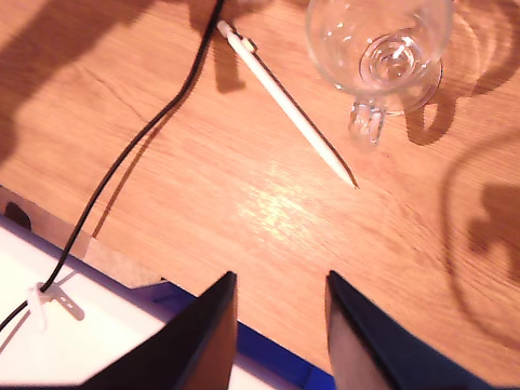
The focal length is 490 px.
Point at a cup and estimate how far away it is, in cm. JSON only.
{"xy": [401, 25], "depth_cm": 31.0}
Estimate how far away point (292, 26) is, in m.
0.340
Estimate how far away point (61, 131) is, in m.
0.402
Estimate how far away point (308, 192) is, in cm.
33.9
